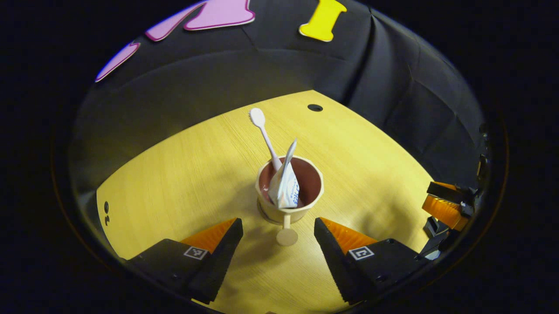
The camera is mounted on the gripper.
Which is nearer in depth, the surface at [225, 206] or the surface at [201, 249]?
the surface at [201, 249]
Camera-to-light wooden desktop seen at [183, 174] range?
about 10.8 in
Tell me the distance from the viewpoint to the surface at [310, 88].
about 19.5 in
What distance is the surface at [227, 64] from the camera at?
about 10.1 in
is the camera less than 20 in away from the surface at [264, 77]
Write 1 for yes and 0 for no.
1
